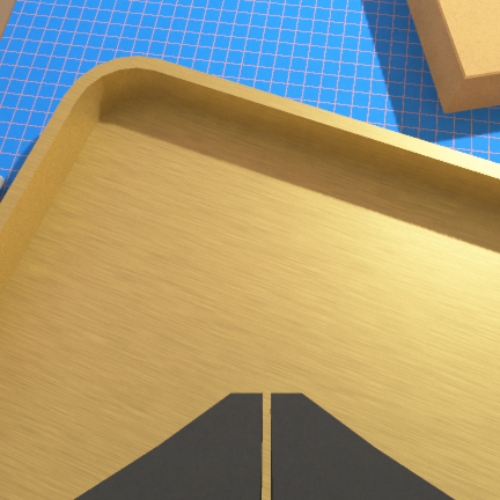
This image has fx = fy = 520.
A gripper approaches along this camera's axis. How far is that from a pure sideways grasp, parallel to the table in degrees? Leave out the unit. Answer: 73
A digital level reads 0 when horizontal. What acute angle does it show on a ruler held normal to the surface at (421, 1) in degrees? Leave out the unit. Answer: 0
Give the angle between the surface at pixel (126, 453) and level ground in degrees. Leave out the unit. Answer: 0
